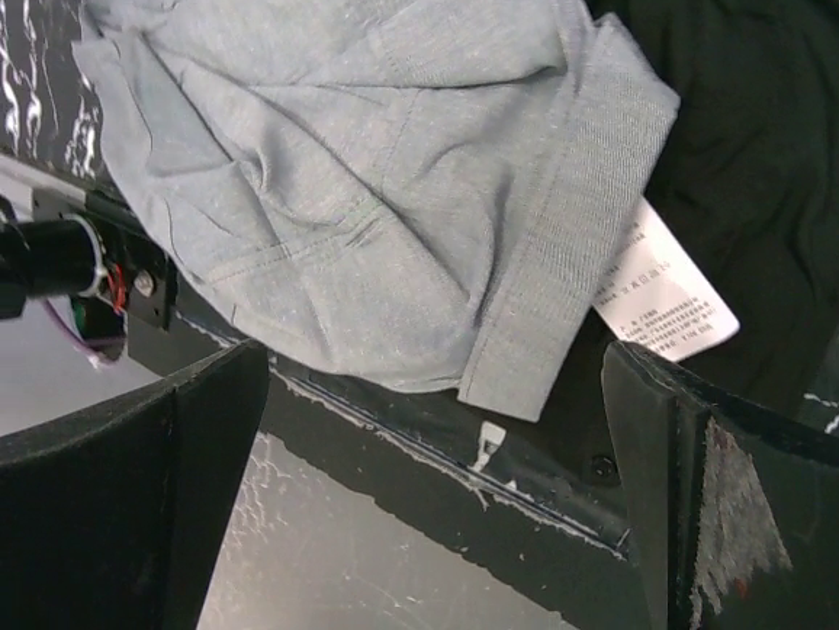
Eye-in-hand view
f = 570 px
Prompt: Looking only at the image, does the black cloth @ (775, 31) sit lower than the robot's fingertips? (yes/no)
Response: no

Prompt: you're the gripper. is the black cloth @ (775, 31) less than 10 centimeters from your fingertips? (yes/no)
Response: no

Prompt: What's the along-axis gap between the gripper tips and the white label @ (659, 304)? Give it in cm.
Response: 5.9 centimeters

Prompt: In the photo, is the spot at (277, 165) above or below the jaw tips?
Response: above

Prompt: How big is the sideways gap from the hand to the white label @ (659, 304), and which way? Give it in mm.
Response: 88 millimeters right

